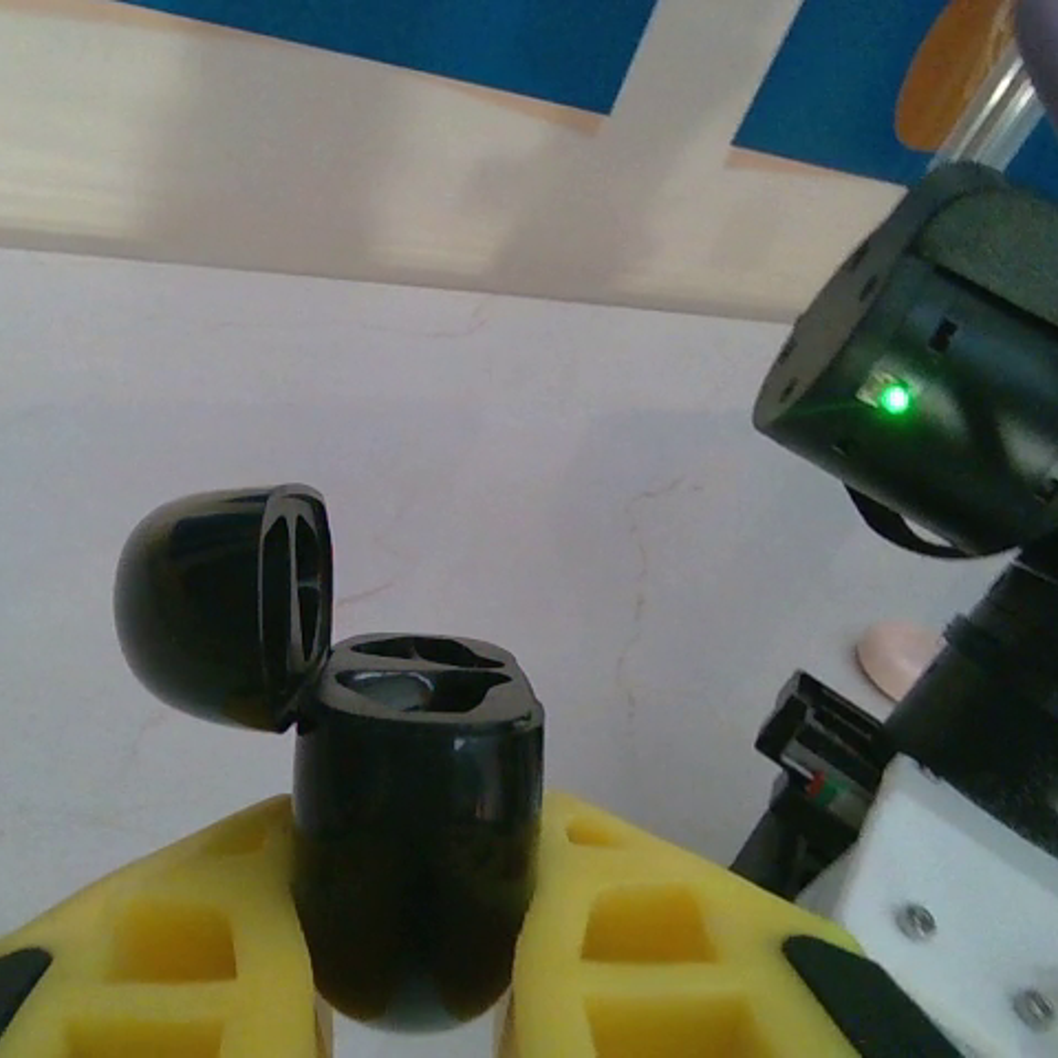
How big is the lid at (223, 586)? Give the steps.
Physical size: about 2.0 cm
Opposite edges: (223, 492), (223, 721)
Size in the image = 721 - 492 = 229 px
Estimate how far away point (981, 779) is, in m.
0.193
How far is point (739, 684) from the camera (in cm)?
37.3
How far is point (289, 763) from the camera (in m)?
0.277
